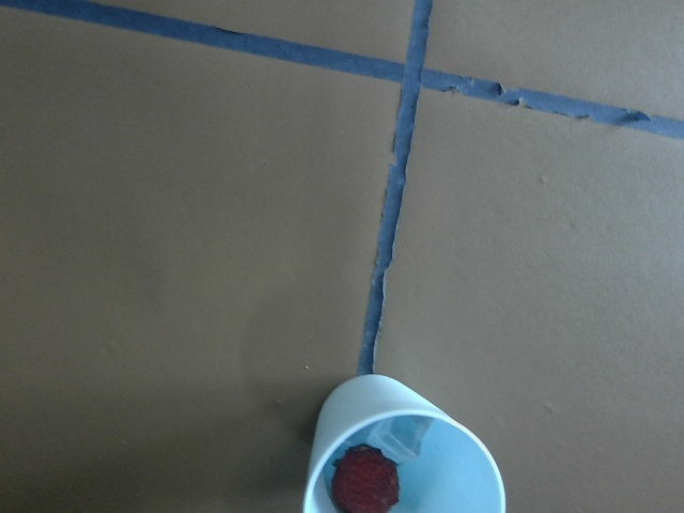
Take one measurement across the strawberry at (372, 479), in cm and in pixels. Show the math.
Real span ~ 3.2 cm
Edges: (332, 479), (398, 479)
Span in pixels = 398 - 332 = 66 px
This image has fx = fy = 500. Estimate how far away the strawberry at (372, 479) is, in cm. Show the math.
Distance = focal length * real span / span in pixels = 500 * 3.2 / 66 = 24.2 cm
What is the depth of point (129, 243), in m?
0.251
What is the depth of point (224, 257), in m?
0.256
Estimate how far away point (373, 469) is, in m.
0.241
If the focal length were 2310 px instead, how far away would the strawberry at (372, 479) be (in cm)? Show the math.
Distance = focal length * real span / span in pixels = 2310 * 3.2 / 66 = 112.0 cm
